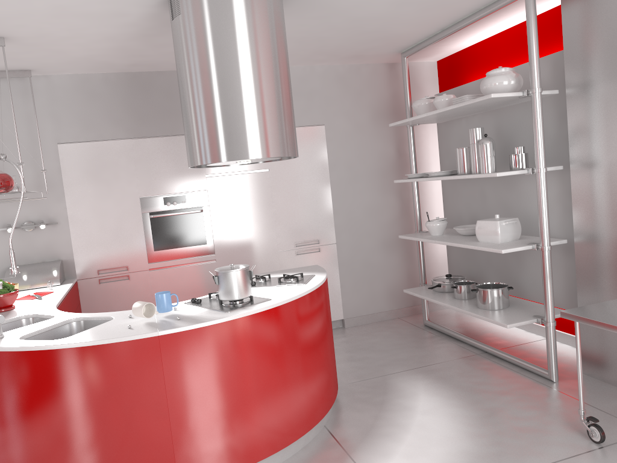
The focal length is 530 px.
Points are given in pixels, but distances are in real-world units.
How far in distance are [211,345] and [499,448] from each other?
1617 mm

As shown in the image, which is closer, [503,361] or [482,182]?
[503,361]

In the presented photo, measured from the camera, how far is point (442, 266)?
571 cm

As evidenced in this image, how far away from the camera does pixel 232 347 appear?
2.66 m

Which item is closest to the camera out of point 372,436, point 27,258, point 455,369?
point 372,436

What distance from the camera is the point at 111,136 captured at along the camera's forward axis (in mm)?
4625

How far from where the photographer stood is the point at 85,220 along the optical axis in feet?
15.1

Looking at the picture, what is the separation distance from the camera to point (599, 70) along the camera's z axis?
3.24m

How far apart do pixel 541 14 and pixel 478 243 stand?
1857 mm

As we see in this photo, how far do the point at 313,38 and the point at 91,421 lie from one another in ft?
10.1

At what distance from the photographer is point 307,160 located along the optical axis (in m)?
5.18

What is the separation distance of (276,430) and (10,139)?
3297 millimetres

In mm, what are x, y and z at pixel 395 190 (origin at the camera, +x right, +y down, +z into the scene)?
(894, -424, 5486)

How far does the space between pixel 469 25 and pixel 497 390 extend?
2635mm

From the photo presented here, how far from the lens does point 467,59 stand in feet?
16.6

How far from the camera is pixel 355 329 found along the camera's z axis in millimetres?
5302

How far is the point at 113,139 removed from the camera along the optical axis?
182 inches

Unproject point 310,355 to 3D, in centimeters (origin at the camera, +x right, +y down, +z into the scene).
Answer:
(1, 72, 309)

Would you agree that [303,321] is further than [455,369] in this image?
No

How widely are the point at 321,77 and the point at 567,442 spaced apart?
147 inches

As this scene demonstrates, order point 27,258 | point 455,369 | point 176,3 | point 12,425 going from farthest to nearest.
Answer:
point 27,258, point 455,369, point 176,3, point 12,425

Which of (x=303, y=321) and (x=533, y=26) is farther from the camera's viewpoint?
(x=533, y=26)

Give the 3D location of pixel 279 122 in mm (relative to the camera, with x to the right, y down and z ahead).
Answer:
(-156, -596, 2914)
